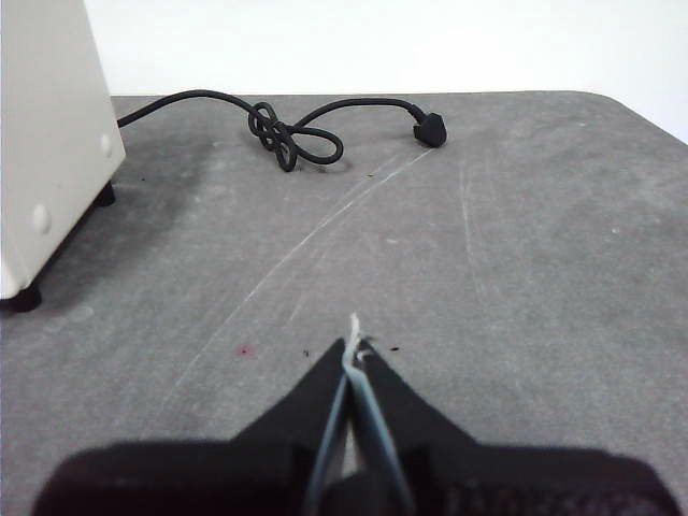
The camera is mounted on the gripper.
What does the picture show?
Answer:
A dark gripper reaches over a scuffed grey surface, with part of a white appliance-like object at the left and a knotted black power cord ending in a plug near the back.
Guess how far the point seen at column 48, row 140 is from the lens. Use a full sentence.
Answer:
The point seen at column 48, row 140 has a depth from the camera of 12.0 inches.
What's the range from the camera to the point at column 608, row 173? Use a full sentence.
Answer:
The camera depth at the point at column 608, row 173 is 18.7 inches.
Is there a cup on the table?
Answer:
No, there's no cup.
